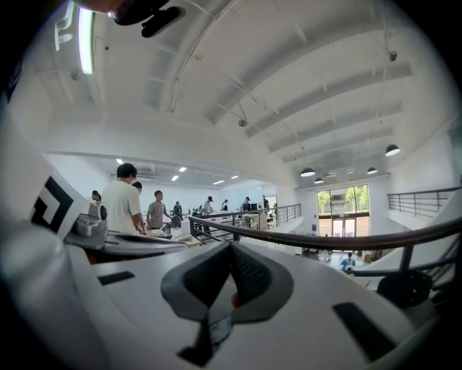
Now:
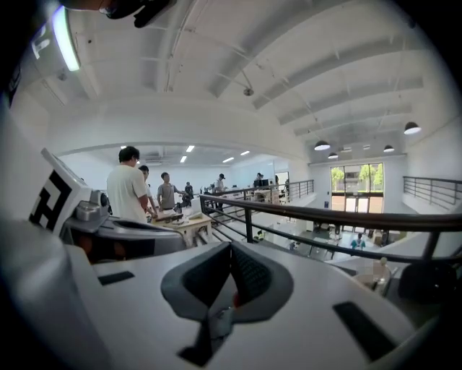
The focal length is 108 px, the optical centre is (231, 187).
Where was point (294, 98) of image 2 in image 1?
[283, 129]
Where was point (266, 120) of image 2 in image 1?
[257, 148]
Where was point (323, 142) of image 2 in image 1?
[309, 169]
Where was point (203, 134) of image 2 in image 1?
[198, 157]
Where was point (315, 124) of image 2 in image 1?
[302, 152]
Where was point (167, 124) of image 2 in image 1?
[164, 145]
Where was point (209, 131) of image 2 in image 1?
[203, 155]
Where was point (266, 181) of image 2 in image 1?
[255, 205]
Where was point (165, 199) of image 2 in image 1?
[154, 218]
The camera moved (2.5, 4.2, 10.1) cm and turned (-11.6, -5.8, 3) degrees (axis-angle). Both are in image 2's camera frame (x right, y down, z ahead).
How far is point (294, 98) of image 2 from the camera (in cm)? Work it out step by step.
In image 1: (283, 129)
Lens distortion: too large to triangulate
Estimated depth ≈ 256.6 cm
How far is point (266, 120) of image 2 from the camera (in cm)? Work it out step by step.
In image 1: (257, 148)
Lens distortion: too large to triangulate
Estimated depth ≈ 350.4 cm
